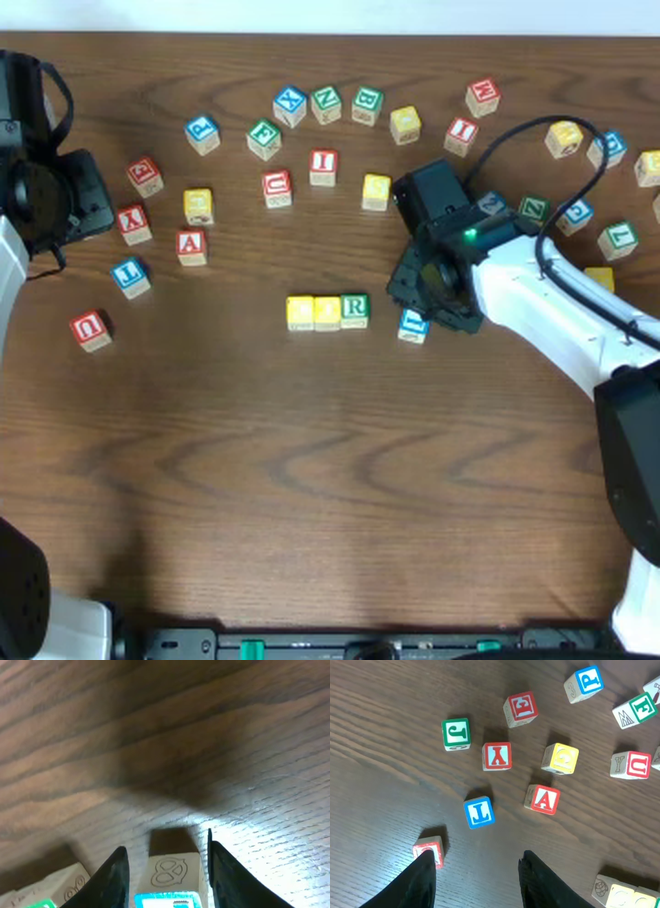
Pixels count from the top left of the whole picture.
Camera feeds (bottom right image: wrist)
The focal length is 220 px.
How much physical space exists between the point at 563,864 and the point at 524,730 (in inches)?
7.18

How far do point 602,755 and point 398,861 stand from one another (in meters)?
0.297

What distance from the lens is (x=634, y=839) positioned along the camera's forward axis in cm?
31.7

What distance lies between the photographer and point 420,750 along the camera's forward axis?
271 millimetres

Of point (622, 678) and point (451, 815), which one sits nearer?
point (451, 815)

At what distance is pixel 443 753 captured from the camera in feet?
0.904

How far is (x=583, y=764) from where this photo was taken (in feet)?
1.003

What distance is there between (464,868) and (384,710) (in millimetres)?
221

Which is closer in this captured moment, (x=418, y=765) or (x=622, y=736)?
(x=418, y=765)

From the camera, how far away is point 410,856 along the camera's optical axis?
268 millimetres

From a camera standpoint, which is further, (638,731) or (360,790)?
(638,731)

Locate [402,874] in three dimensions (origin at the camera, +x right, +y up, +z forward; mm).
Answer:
(-31, -30, 71)

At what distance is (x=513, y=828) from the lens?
0.289 metres

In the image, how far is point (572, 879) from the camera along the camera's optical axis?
302 millimetres

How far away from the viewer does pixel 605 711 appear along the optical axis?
31.2 cm

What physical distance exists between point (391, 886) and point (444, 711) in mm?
247

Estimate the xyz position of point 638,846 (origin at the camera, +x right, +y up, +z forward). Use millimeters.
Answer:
(193, -84, 317)

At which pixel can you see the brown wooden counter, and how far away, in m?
[336,763], 0.254 m
